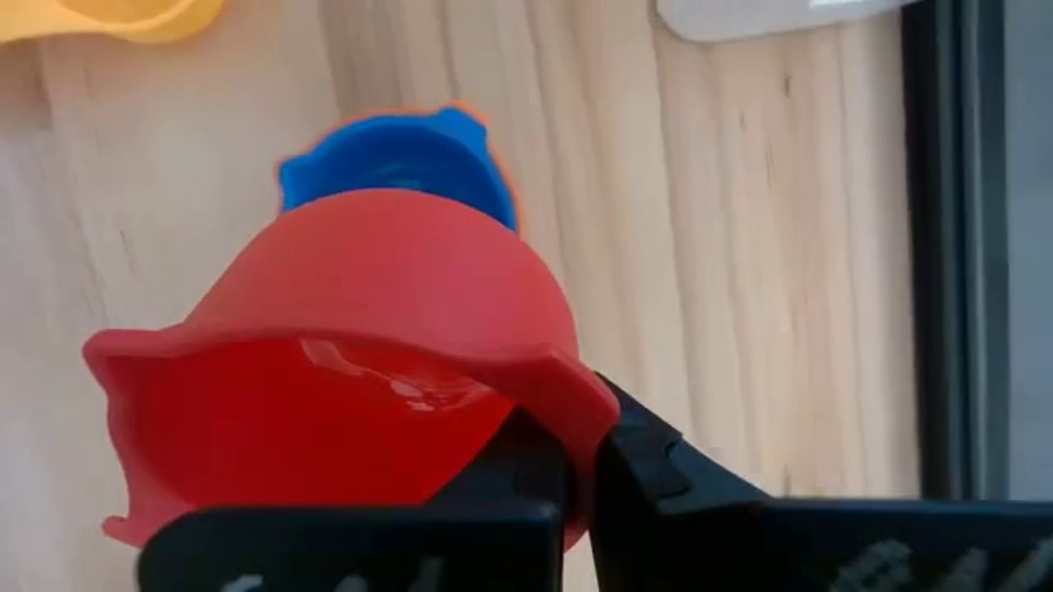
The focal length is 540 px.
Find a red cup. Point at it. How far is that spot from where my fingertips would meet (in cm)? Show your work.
Where the fingertips would meet: pixel (574, 391), depth ≈ 10.9 cm
Red cup: pixel (331, 387), depth ≈ 12.5 cm
Ahead = object depth - fingertip depth = 12.5 - 10.9 = 1.6 cm
Right of the fingertips ≈ -5.5 cm
Down from the fingertips ≈ 0.2 cm
Distance = sqrt(ahead^2 + right^2 + down^2) = sqrt(1.6^2 + (-5.5)^2 + 0.2^2) = 5.7 cm
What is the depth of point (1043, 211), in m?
0.284
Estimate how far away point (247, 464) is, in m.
0.102
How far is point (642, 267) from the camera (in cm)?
26.2
